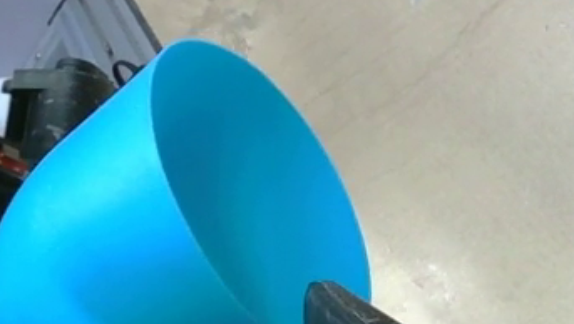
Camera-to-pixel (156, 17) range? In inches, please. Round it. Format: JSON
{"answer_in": 27}
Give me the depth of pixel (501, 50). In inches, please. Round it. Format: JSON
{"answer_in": 18}
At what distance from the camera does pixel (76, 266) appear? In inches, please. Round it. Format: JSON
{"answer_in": 6}
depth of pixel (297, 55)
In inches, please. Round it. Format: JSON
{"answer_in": 22}
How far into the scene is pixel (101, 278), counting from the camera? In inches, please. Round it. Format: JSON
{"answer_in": 6}
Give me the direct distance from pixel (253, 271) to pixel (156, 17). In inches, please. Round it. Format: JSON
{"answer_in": 21}
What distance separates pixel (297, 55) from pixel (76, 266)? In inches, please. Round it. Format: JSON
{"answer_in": 16}
